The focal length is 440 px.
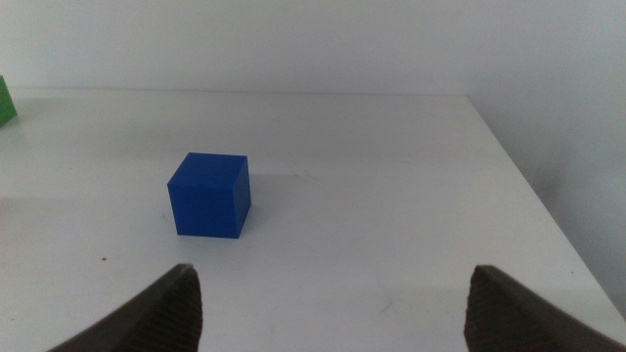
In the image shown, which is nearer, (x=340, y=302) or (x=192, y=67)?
(x=340, y=302)

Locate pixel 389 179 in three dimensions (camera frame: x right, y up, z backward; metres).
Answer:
(0.083, -0.001, -0.441)

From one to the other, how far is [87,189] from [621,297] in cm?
56.4

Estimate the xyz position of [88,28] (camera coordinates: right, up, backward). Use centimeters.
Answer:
(-29.6, 20.3, -60.4)

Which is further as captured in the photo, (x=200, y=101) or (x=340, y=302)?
(x=200, y=101)

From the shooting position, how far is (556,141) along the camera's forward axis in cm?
64.2

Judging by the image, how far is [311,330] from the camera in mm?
285

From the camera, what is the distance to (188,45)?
610mm

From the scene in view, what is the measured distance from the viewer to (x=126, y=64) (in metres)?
0.63

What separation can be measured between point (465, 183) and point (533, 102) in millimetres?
285

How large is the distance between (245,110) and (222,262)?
29.0 cm

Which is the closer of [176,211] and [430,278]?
[430,278]

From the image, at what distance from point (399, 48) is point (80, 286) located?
0.48 m

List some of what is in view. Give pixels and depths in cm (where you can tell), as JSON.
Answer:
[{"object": "blue cube", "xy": [207, 197], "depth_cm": 33.8}, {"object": "green cube", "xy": [5, 101]}]

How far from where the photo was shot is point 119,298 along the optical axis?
1.006 feet

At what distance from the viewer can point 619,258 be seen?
486mm

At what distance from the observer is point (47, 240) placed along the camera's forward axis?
35.7cm

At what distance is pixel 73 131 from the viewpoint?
1.713 ft
